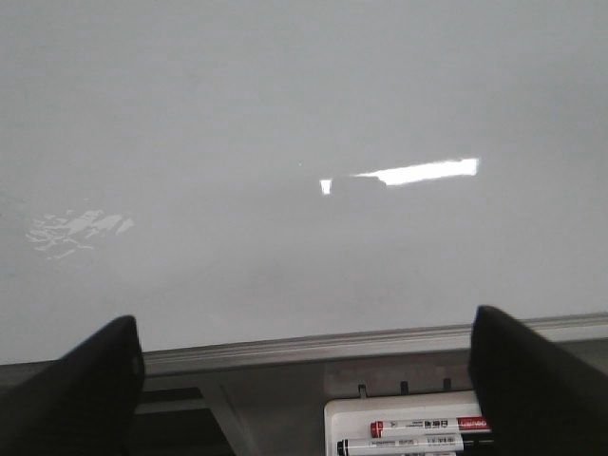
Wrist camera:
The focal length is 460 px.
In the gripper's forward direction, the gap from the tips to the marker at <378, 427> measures 24 cm.
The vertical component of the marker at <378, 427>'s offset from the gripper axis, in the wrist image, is 27 cm down.
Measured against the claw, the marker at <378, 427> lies right.
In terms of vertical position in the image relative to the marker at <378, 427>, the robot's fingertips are further up.
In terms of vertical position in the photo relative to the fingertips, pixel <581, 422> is further down.
